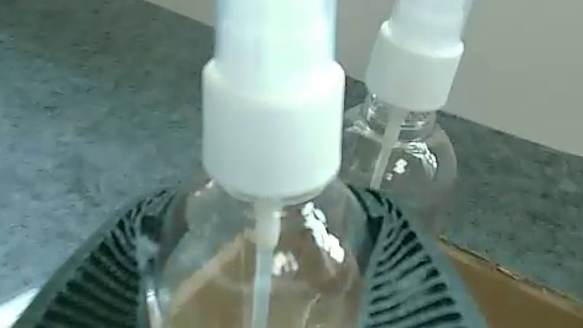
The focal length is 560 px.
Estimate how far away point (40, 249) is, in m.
0.227
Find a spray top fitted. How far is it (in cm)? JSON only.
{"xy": [417, 50], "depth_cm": 13.8}
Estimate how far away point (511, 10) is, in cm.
31.5
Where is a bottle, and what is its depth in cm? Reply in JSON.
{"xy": [399, 152], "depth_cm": 15.3}
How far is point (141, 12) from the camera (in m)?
0.438
